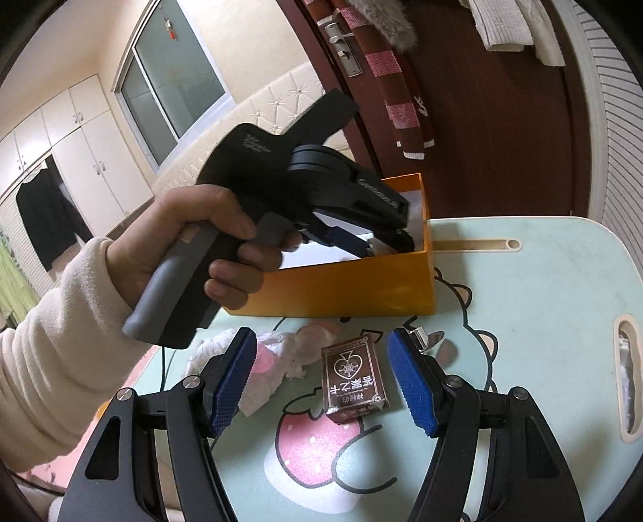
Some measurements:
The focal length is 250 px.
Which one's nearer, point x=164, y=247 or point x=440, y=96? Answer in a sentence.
Point x=164, y=247 is closer.
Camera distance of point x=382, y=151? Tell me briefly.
About 71.7 cm from the camera.
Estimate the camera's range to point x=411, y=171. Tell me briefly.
Around 71.0 cm.
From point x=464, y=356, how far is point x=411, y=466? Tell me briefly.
roughly 8.3 cm
